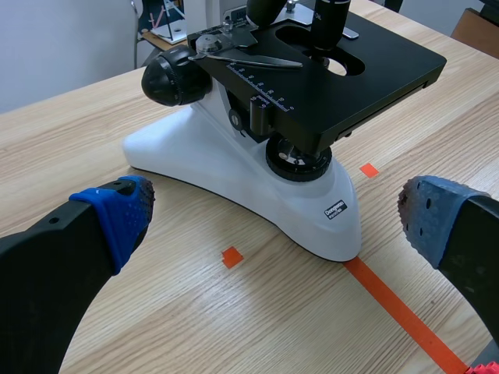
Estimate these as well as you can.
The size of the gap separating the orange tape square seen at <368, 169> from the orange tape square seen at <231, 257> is 198 mm.
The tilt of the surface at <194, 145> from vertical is 66°.
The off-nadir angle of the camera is 38°.
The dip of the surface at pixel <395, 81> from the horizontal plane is 3°.
